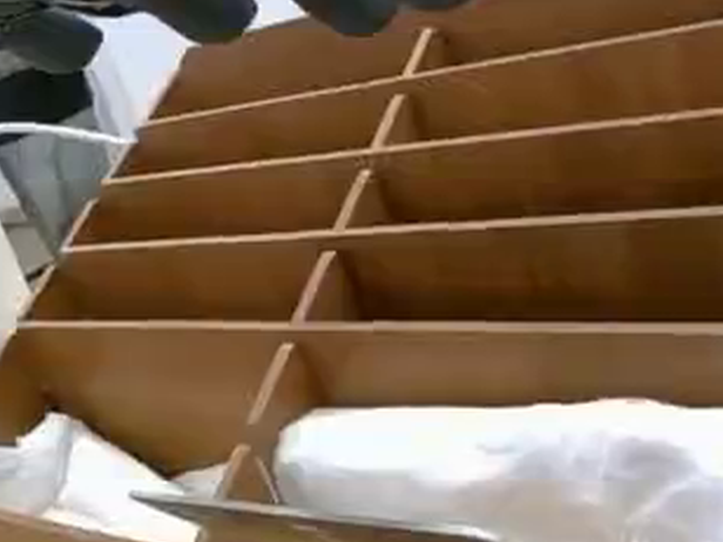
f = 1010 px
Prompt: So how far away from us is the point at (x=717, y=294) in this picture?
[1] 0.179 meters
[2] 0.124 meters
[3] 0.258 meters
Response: 1

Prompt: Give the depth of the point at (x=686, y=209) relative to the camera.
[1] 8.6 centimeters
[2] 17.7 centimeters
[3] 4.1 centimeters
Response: 2

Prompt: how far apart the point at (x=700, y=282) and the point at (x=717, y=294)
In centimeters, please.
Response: 0.3 centimeters.

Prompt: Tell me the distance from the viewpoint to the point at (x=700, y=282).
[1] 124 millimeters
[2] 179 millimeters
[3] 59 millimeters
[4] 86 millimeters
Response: 2

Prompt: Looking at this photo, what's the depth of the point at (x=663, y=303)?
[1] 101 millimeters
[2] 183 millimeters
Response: 2

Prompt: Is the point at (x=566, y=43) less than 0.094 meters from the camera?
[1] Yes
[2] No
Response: 2

